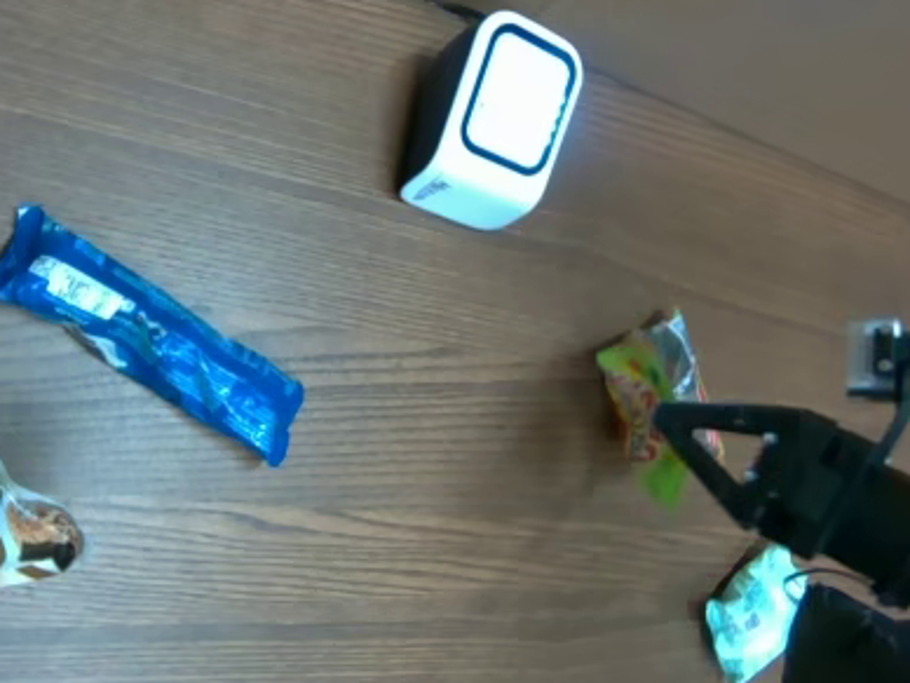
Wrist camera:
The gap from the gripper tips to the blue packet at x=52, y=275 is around 35 cm.
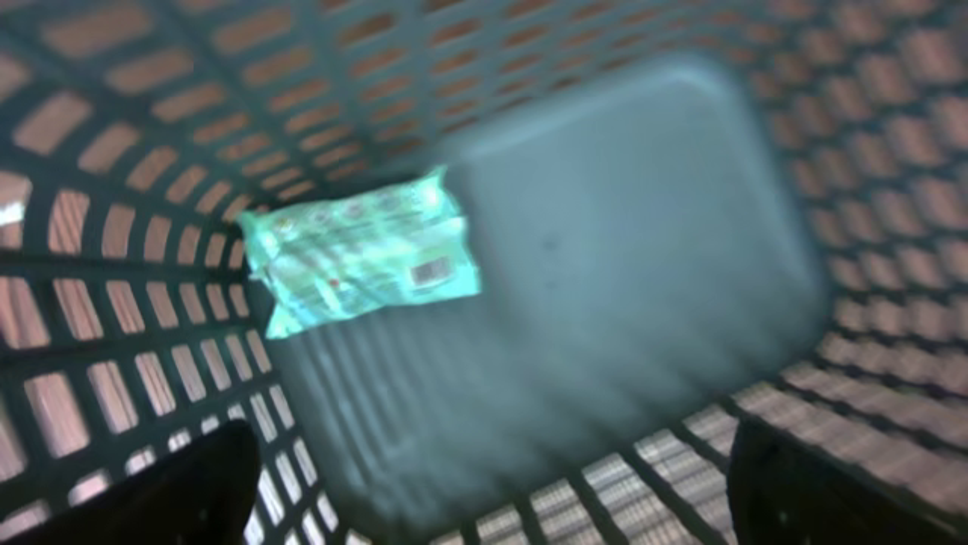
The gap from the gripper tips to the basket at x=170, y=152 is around 19 cm.
